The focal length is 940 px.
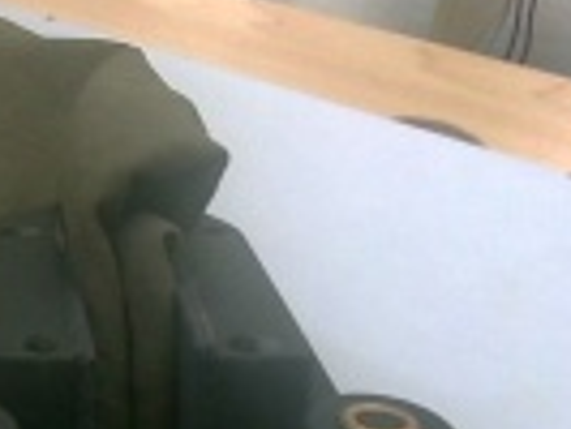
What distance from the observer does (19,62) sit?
129mm

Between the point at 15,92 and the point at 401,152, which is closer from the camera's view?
the point at 15,92

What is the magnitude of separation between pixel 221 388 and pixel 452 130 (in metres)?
0.316

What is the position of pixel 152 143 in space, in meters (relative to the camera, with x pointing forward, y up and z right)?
(0.105, 0.008, -0.015)

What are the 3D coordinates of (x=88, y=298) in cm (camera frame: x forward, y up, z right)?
(9.7, -0.9, -2.1)

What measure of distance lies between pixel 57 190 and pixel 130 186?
1.7cm

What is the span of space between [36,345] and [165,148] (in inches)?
1.27

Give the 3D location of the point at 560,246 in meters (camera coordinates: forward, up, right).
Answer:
(0.305, -0.010, 0.078)

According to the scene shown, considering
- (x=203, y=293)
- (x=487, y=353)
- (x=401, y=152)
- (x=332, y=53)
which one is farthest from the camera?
(x=332, y=53)

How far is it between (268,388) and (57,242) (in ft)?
0.111

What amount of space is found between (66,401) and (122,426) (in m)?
0.015

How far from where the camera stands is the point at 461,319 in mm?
272

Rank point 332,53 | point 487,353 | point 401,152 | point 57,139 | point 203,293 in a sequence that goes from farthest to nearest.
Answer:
point 332,53 > point 401,152 > point 487,353 > point 57,139 > point 203,293

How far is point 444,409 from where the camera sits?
245 mm

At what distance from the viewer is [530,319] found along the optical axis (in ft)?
0.906

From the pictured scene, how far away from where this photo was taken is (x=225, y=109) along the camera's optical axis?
13.46 inches

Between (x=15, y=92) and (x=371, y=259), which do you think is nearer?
(x=15, y=92)

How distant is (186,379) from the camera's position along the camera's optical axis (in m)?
0.085

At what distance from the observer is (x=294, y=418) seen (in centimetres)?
8.2

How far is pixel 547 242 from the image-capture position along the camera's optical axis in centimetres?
30.5

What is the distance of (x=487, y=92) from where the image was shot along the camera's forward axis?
413 millimetres
